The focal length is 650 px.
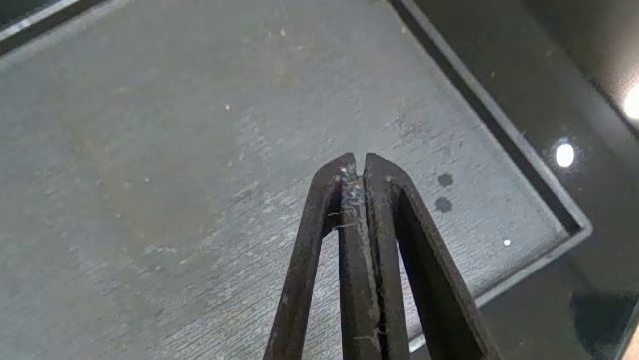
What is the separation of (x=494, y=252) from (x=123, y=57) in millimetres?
205

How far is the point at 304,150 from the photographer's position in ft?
1.01

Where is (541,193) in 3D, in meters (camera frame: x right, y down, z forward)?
(0.102, 0.006, 0.300)

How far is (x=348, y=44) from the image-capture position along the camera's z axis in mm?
332

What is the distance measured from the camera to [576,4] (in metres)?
0.35

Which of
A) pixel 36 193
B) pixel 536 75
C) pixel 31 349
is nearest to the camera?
pixel 31 349

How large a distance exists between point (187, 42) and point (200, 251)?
0.11 meters

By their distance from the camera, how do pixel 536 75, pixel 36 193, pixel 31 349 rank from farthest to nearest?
1. pixel 536 75
2. pixel 36 193
3. pixel 31 349

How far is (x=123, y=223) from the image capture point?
29.8cm

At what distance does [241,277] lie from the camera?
0.940ft

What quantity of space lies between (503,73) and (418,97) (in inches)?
1.90

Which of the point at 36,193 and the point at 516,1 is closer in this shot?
the point at 36,193

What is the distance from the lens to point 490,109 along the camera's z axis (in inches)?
12.13

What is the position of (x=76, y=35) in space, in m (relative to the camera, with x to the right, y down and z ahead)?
(-0.126, -0.075, 0.338)

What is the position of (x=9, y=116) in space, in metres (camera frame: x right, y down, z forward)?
(-0.153, -0.031, 0.321)

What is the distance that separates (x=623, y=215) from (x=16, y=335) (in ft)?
0.92

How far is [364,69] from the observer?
0.33 metres

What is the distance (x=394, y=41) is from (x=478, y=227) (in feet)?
0.34

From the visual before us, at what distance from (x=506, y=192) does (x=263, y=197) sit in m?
0.11

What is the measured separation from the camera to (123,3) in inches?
13.58

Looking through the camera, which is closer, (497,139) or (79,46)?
(497,139)

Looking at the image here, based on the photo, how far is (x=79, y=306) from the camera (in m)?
0.28

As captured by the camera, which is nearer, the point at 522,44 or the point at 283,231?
the point at 283,231
